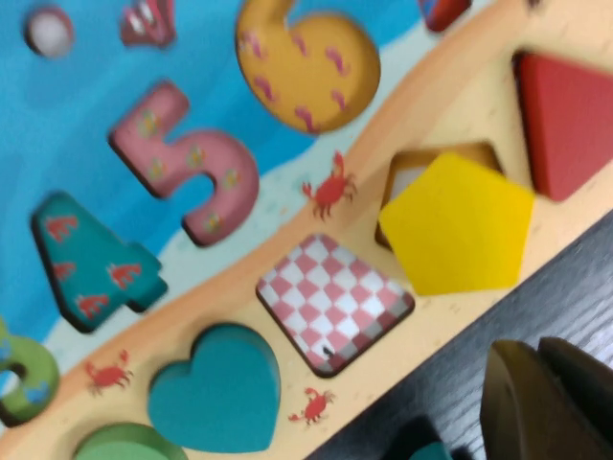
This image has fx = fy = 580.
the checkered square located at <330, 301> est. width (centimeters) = 2.7
